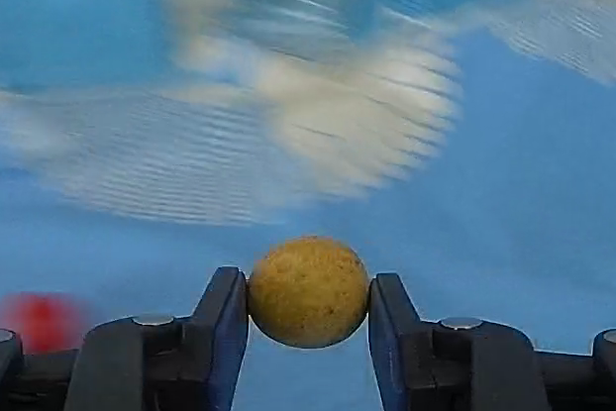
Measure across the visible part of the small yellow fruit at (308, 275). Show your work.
Physical size ≈ 1.9 cm
Edge pixels: (303, 348), (312, 236)
Apparent size = √((312 - 303)² + (348 - 236)²) = 112 px
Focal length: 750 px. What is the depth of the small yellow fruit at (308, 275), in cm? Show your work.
Distance = focal length · physical size / apparent size = 750 · 1.9 / 112 = 12.7 cm
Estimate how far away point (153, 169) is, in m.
0.359
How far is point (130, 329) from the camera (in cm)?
9.4
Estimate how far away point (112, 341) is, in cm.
9.0
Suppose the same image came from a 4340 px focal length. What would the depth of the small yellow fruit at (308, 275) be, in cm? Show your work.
Distance = focal length · physical size / apparent size = 4340 · 1.9 / 112 = 73.6 cm
